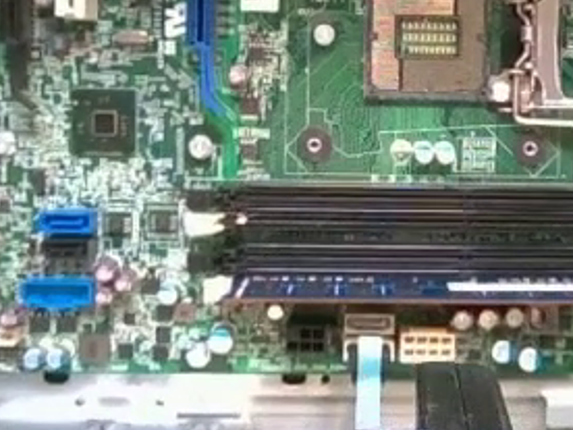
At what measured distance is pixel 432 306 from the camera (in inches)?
11.04

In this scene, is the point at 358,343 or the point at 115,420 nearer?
the point at 358,343

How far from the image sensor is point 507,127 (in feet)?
0.91

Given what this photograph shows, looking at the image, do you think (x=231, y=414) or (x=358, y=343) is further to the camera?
(x=231, y=414)

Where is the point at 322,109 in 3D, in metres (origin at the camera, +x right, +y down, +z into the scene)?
(0.013, -0.036, 0.281)

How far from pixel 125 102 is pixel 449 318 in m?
0.13

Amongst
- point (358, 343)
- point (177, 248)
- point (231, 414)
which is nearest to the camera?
point (358, 343)

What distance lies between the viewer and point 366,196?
0.28m

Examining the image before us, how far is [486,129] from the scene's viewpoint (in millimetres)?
277

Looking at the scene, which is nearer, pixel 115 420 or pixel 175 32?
pixel 175 32

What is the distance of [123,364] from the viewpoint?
30.1cm

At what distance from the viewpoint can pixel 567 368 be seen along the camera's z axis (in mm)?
288

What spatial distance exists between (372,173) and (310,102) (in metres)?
0.03

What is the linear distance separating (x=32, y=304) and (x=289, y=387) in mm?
94

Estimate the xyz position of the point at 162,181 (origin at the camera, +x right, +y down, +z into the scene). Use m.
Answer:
(-0.041, -0.012, 0.290)

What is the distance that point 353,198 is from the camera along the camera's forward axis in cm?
28.0

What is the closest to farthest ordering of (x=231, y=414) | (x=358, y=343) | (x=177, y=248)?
1. (x=358, y=343)
2. (x=177, y=248)
3. (x=231, y=414)

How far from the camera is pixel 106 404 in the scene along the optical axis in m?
0.31

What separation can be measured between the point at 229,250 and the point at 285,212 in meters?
0.02

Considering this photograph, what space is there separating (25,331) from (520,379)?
0.17m

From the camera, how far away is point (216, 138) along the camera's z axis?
286 mm

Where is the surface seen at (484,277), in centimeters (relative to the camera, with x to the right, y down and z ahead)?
(6.8, 2.1, 27.6)
